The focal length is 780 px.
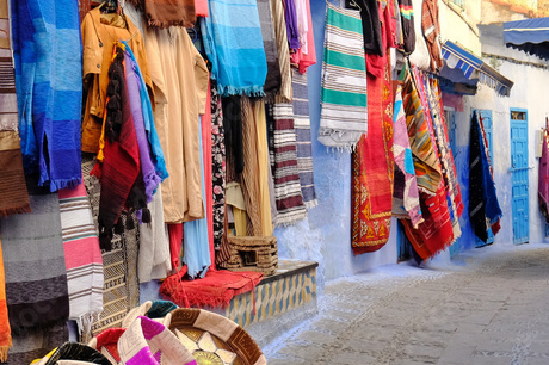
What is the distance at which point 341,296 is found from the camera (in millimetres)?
6660

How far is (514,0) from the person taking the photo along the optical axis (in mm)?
13904

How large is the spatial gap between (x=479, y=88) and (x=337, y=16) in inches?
200

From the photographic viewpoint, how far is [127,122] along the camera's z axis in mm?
3703

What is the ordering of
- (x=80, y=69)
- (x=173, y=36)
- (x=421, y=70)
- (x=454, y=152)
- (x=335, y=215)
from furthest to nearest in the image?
(x=454, y=152) → (x=421, y=70) → (x=335, y=215) → (x=173, y=36) → (x=80, y=69)

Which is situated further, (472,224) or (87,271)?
(472,224)

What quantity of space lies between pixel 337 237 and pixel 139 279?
3.33m

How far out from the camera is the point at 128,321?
381cm

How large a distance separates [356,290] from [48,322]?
3.96 meters

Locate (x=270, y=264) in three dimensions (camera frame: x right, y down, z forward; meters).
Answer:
(-0.03, 0.55, 5.32)

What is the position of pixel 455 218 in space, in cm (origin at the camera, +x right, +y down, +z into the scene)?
(210, 42, 900)

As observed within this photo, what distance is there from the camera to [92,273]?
3641mm

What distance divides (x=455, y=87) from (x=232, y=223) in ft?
17.7

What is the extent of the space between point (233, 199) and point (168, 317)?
1.58m

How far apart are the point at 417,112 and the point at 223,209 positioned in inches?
146

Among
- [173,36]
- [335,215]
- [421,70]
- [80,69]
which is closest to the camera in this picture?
[80,69]

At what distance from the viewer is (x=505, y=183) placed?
1234 centimetres

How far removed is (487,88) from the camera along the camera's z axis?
11762 mm

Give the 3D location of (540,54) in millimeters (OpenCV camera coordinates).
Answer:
(5299, -2560, 15334)

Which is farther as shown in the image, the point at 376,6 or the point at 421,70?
the point at 421,70

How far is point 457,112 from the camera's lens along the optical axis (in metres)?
10.8

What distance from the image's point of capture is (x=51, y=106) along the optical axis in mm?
3335
